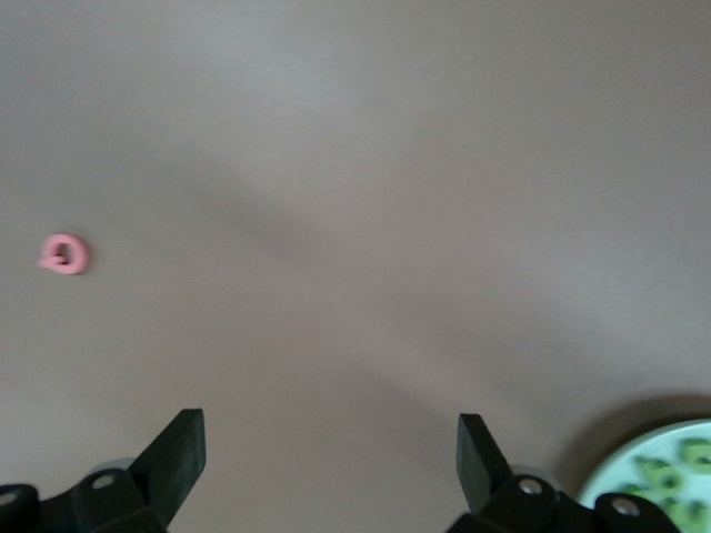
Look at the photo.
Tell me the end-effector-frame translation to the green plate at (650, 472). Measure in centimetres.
right by 21.8, down by 9.4, forward by 13.4
